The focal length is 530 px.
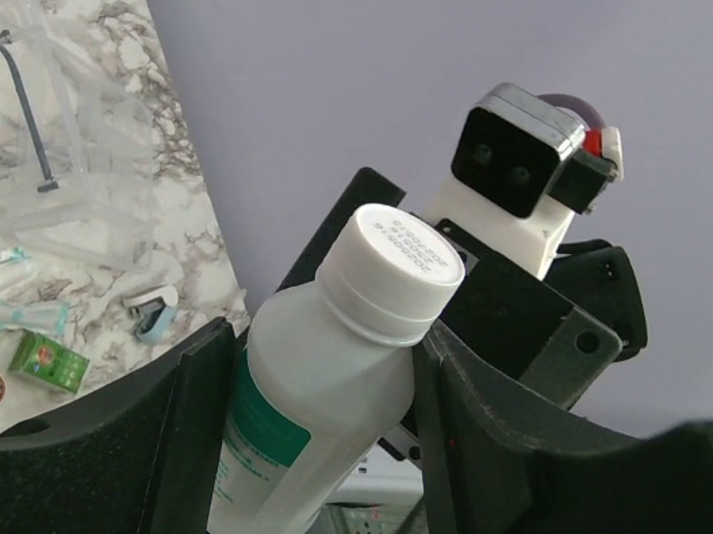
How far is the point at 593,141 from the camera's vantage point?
203 mm

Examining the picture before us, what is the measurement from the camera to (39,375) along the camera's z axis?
423 mm

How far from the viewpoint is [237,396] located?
12.9cm

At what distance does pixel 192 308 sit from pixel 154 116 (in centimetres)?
24.9

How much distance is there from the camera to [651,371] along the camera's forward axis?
2.389 feet

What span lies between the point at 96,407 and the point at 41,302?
0.438 m

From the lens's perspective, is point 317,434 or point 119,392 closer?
point 119,392

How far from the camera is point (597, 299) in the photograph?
0.268 metres

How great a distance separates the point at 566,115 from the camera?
20.4 centimetres

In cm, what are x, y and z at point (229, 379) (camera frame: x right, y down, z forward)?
(-3.3, 2.9, 13.9)

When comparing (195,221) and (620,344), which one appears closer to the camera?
(620,344)

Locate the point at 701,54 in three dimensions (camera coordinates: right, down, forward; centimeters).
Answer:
(38.6, -23.8, 59.1)

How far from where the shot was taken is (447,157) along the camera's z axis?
0.711 m

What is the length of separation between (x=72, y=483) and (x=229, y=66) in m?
0.758

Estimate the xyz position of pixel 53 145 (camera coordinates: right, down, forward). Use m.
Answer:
(-0.226, -0.091, 0.387)

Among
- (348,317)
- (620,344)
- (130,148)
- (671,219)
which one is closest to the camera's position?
(348,317)

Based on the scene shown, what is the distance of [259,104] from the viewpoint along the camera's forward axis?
2.443 feet

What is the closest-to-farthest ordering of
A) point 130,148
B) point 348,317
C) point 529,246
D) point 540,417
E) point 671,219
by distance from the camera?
point 540,417 < point 348,317 < point 529,246 < point 130,148 < point 671,219

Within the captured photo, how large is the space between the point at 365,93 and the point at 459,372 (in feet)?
2.162

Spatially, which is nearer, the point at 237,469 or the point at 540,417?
the point at 540,417

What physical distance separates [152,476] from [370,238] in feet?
0.198

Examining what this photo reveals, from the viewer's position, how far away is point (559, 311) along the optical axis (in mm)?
200

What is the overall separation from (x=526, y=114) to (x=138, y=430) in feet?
0.589
